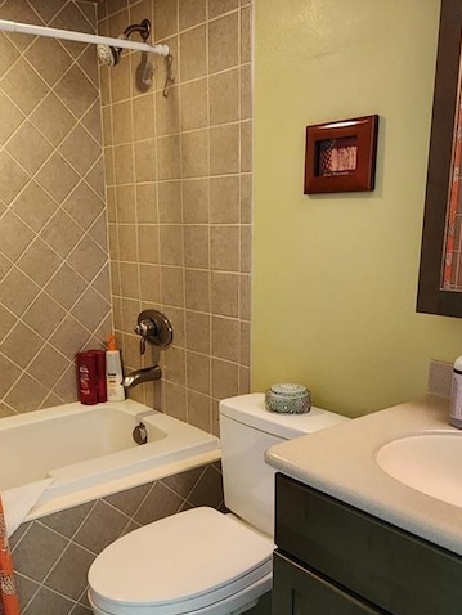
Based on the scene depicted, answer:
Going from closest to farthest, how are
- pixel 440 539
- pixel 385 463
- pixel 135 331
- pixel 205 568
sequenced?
1. pixel 440 539
2. pixel 385 463
3. pixel 205 568
4. pixel 135 331

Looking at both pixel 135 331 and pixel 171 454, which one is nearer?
pixel 171 454

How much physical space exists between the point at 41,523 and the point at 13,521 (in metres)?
0.09

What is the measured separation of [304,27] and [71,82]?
1163 mm

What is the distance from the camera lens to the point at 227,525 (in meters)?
1.68

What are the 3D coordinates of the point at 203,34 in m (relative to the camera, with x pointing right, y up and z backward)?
(-0.10, 0.88, -2.08)

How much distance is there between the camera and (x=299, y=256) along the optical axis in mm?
1841

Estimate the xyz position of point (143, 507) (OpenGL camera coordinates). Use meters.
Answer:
(-0.30, -0.68, -1.95)

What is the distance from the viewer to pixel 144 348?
252 centimetres

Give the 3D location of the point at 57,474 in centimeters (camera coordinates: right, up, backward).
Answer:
(-57, -55, -189)

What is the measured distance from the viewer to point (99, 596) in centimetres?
139

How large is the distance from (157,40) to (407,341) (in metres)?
1.45

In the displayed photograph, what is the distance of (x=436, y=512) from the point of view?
924 millimetres

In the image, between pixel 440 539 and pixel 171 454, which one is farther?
pixel 171 454

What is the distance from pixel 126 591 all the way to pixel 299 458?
2.02ft

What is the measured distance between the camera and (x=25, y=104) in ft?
7.93

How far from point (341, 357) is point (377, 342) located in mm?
133

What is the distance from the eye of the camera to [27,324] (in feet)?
8.19

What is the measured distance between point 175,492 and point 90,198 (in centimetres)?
133

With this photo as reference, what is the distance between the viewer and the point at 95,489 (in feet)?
6.14

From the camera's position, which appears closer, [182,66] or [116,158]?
[182,66]

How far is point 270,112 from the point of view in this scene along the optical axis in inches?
74.2

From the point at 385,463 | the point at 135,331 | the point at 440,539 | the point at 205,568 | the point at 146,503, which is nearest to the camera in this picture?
the point at 440,539
